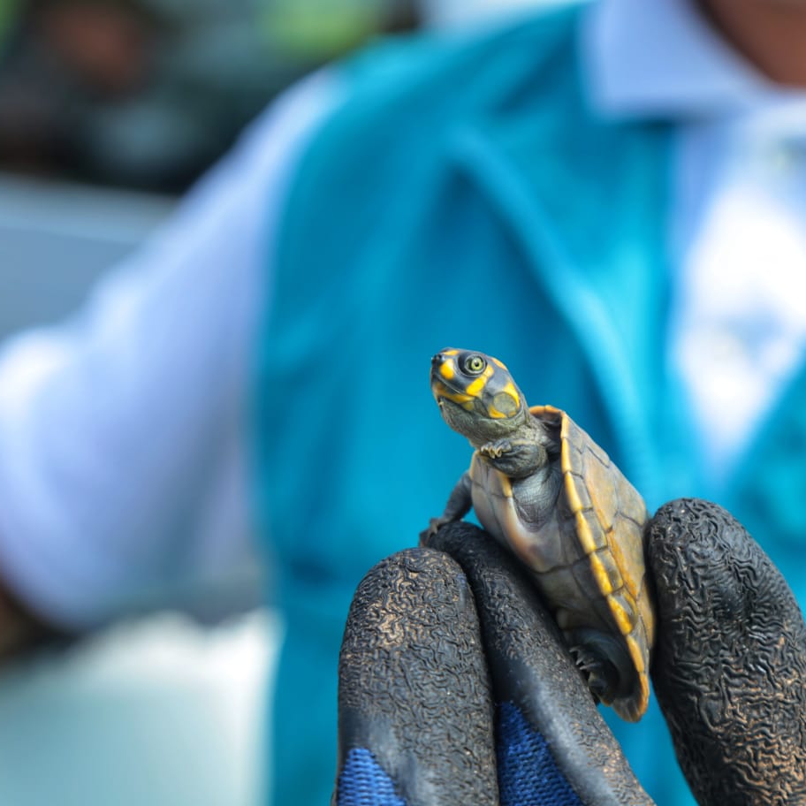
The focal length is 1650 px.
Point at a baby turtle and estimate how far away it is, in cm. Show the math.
Pixel: (556, 520)
Endpoints: (458, 349), (646, 704)
Size in the image = √((646 - 458)² + (704 - 349)²) = 402 px
Actual size ≈ 5.3 cm
Distance = focal length × actual size / size in the image = 1650 × 5.3 / 402 = 21.8 cm
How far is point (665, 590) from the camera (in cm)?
21.4
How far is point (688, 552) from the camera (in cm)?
21.2
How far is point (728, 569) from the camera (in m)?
0.210
